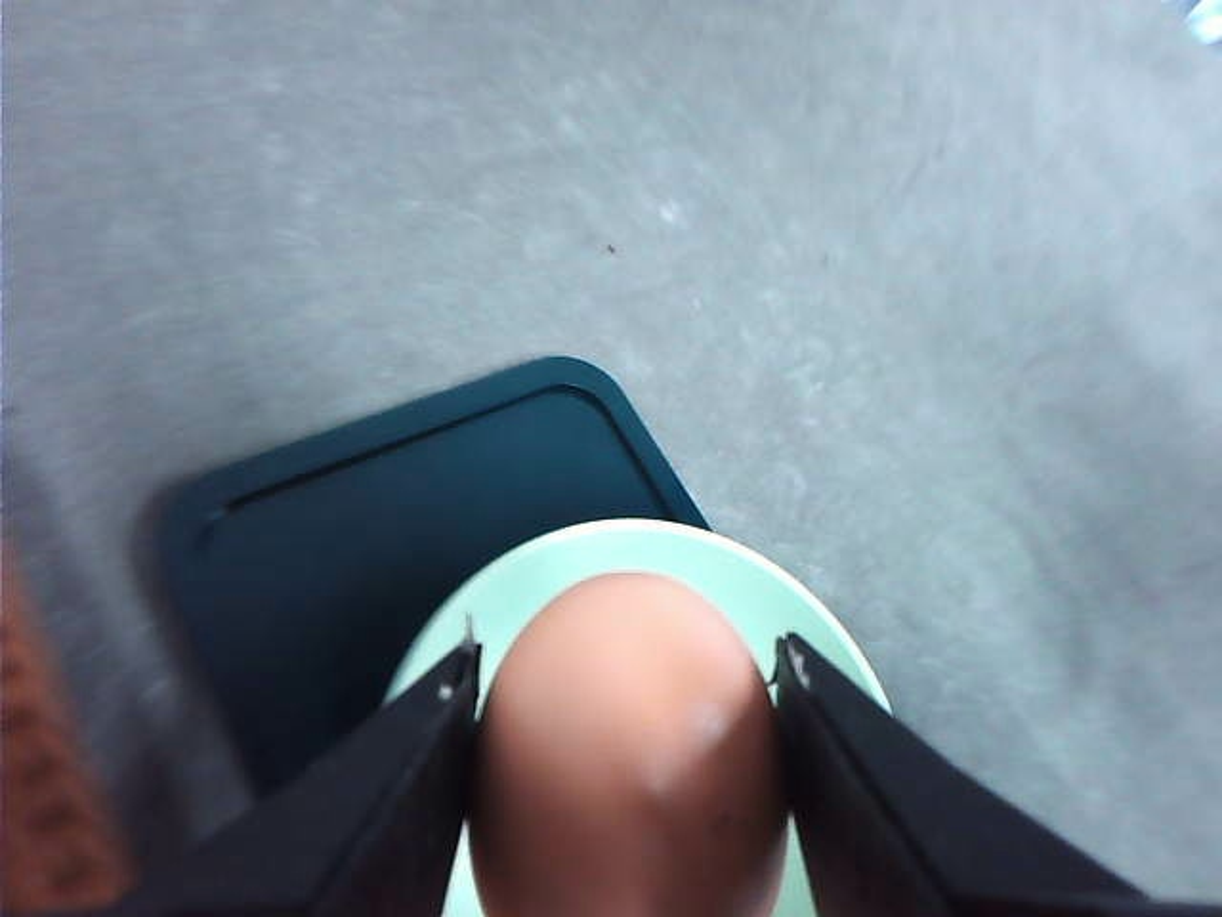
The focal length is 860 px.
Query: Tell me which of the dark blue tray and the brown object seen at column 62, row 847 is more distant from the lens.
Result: dark blue tray
